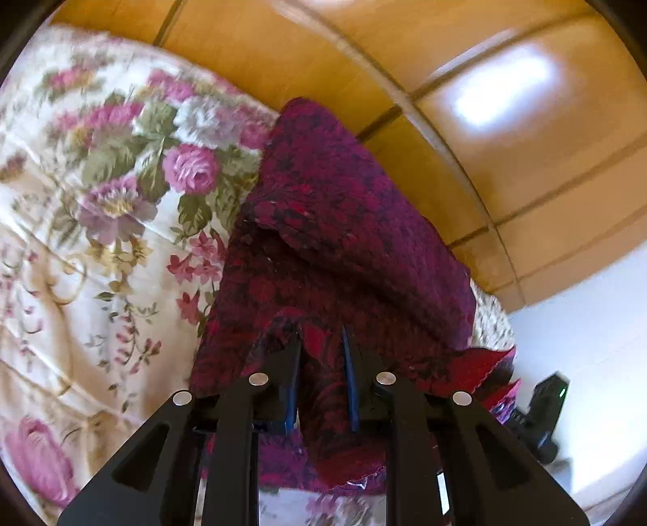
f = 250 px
> distance camera the point at (267, 147)
(in inches)
7.7
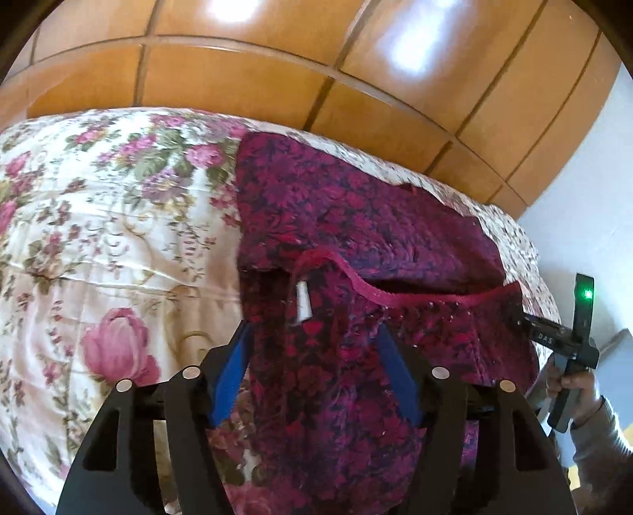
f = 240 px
> distance camera the point at (135, 179)
(in inches)
8.0
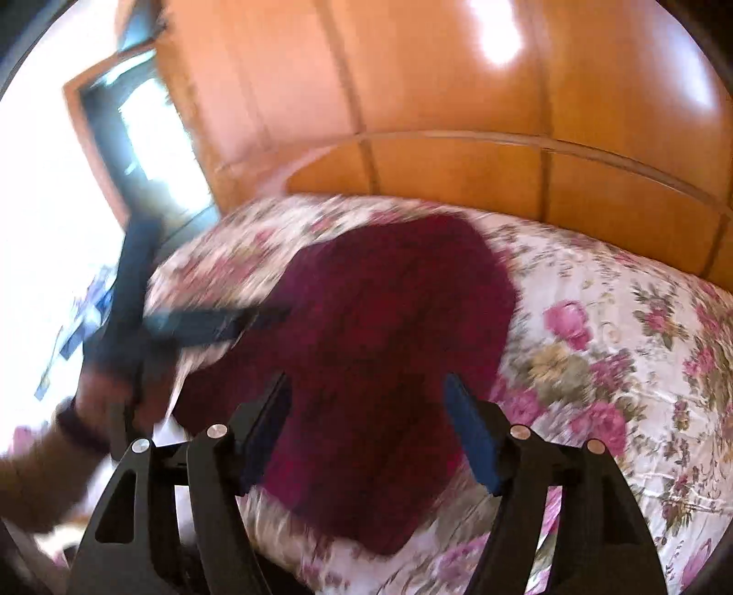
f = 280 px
> distance camera the point at (467, 83)
(in inches)
13.1
